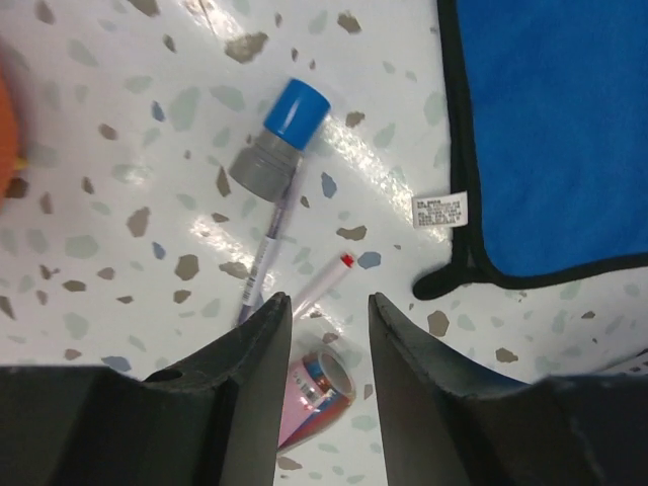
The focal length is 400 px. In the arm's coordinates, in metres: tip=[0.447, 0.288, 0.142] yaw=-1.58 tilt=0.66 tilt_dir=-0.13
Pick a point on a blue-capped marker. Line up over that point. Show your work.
Blue-capped marker: pixel (264, 167)
Where the gripper would land: (314, 238)
Gap right in the picture: about -0.028 m
Gap up in the picture: about 0.046 m
Picture right, in the arm's axes = (cos(yaw), sin(yaw)) = (cos(-1.58), sin(-1.58)) = (-0.009, -1.000)
Picture up, in the arm's axes = (-sin(yaw), cos(yaw)) = (1.000, -0.009)
Move = gap right * picture right + gap up * picture up = -0.028 * (-0.009, -1.000) + 0.046 * (1.000, -0.009) = (0.046, 0.028) m
New position = tip + move = (0.447, 0.288) + (0.046, 0.028) = (0.493, 0.316) m
Distance to move = sqrt(0.046^2 + 0.028^2) = 0.054 m
Lined up before moving (within 0.02 m)? 0.054 >= 0.02, so no
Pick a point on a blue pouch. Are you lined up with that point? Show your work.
Blue pouch: pixel (545, 75)
Where the gripper would land: (314, 238)
Gap right in the picture: about 0.136 m
Gap up in the picture: about 0.099 m
Picture right, in the arm's axes = (cos(yaw), sin(yaw)) = (cos(-1.58), sin(-1.58)) = (-0.009, -1.000)
Picture up, in the arm's axes = (-sin(yaw), cos(yaw)) = (1.000, -0.009)
Move = gap right * picture right + gap up * picture up = 0.136 * (-0.009, -1.000) + 0.099 * (1.000, -0.009) = (0.098, -0.137) m
New position = tip + move = (0.447, 0.288) + (0.098, -0.137) = (0.545, 0.151) m
Distance to move = sqrt(0.098^2 + (-0.137)^2) = 0.168 m
Lined up (within 0.02 m)? 0.168 >= 0.02, so no
